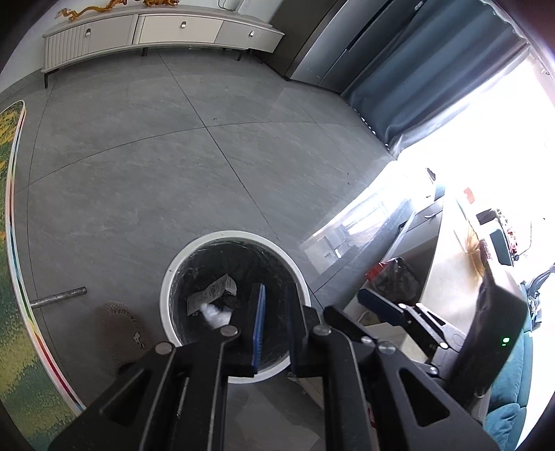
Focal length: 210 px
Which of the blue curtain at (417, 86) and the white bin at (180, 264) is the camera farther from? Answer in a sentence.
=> That's the blue curtain.
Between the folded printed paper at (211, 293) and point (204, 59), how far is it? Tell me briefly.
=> About 160.8 cm, straight-line.
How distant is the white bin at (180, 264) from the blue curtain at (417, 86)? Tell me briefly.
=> About 224.4 cm, straight-line.
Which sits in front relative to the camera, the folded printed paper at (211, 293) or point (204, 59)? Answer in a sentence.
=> It looks like the folded printed paper at (211, 293) is nearer.
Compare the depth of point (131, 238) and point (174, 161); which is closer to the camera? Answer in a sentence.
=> The closer one is point (131, 238).
